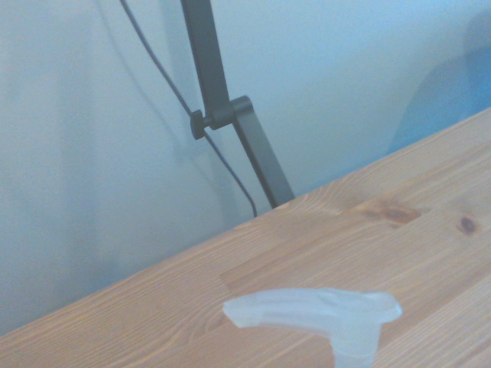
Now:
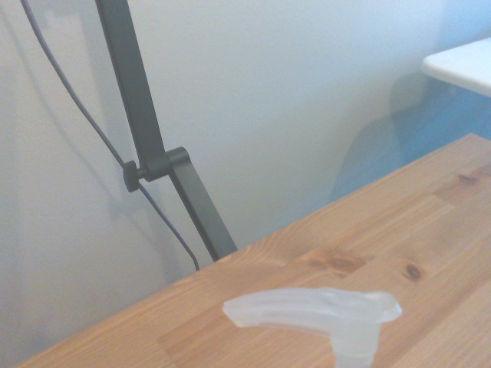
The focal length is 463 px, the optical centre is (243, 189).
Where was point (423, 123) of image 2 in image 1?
out of view
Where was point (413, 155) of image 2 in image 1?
[485, 101]
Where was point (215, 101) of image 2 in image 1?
[278, 47]
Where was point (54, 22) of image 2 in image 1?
out of view
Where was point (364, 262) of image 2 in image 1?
[419, 214]
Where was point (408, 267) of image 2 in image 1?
[463, 220]
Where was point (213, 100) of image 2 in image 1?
[276, 46]
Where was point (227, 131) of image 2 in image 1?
[289, 77]
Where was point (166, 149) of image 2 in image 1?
[231, 98]
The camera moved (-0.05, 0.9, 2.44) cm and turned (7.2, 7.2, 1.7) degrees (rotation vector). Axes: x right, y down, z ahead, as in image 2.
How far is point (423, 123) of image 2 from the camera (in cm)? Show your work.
Match in image 1: out of view, so can't triangulate
Depth by eye ≈ 118.3 cm
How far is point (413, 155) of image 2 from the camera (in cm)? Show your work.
Match in image 1: (485, 101)
Lens distortion: small
Without the rotation = (485, 101) rotated by (-7.2, -7.2, -1.7) degrees = (410, 158)
Parallax in x = 410 - 413 = -3 px, too small to triangulate
Depth by eye ≈ 122.7 cm
